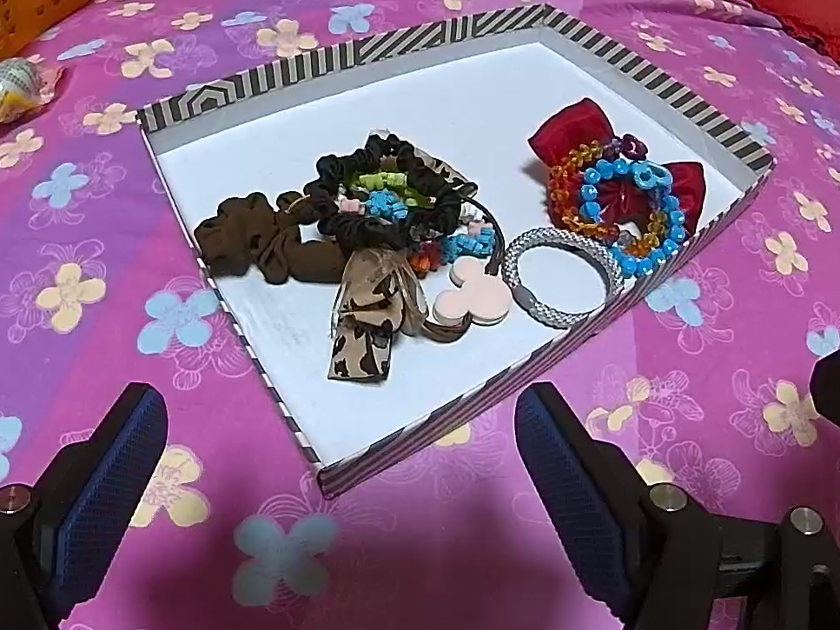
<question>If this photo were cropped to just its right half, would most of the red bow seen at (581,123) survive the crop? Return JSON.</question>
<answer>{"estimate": "yes"}</answer>
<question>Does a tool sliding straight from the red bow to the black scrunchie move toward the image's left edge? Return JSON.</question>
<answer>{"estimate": "yes"}</answer>
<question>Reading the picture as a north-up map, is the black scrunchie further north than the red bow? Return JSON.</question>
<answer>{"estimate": "no"}</answer>
